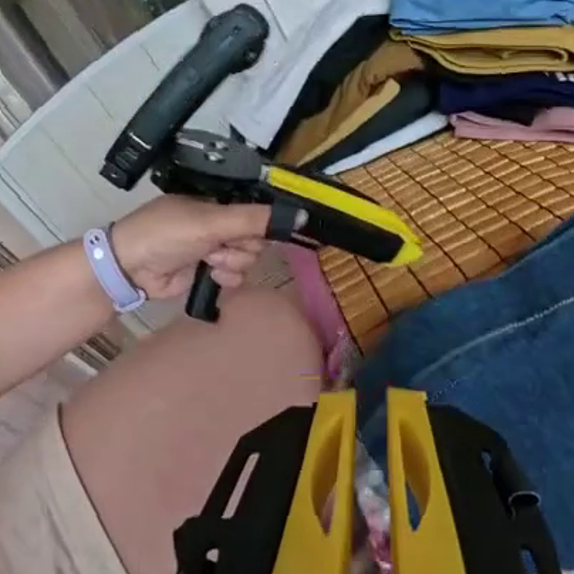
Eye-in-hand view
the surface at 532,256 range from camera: 32.2 centimeters
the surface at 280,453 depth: 8.8 centimeters
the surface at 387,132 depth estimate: 63.7 centimeters
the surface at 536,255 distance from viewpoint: 32.1 centimeters
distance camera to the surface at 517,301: 29.6 centimeters
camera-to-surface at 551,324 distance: 26.9 centimeters
